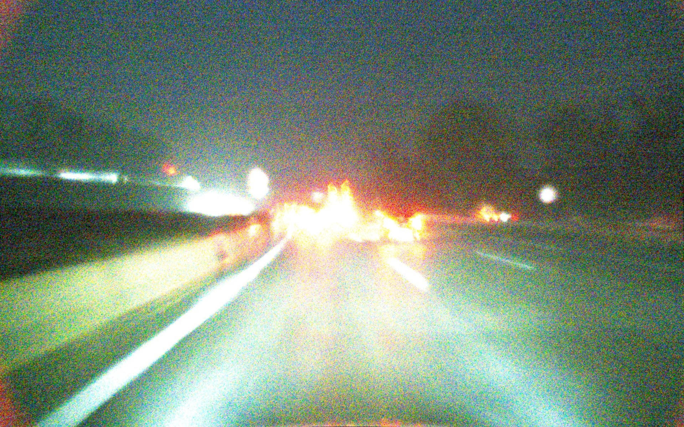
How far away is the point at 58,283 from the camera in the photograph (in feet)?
22.5

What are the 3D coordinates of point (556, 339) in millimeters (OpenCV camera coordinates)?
(2561, 1510, 7046)

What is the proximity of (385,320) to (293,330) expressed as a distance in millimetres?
1415

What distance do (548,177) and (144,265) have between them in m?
30.3

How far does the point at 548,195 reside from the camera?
3550 centimetres

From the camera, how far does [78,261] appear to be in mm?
8157

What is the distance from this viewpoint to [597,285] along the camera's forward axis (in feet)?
39.6

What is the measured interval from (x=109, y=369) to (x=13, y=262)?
214 centimetres

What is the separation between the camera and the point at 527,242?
35.8m

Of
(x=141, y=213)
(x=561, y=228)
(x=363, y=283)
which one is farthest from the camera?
(x=561, y=228)

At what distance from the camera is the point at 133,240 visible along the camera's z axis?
37.3 feet

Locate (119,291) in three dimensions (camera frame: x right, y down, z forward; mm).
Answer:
(-3458, 1177, 8720)

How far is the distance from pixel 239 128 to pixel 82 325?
2992 centimetres

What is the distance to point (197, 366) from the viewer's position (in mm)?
5743

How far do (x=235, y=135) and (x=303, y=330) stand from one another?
29880 millimetres

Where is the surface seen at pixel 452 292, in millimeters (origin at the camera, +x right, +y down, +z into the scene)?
(1977, 1479, 10854)

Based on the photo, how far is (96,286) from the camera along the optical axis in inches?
310

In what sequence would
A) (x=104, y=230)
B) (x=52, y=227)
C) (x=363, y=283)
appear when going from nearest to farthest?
(x=52, y=227) → (x=104, y=230) → (x=363, y=283)

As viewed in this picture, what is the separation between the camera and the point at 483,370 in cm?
563

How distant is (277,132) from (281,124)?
1.73 ft

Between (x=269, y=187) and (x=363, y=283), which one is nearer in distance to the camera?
(x=363, y=283)

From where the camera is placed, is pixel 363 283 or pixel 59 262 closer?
pixel 59 262

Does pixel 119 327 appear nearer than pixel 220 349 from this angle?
No
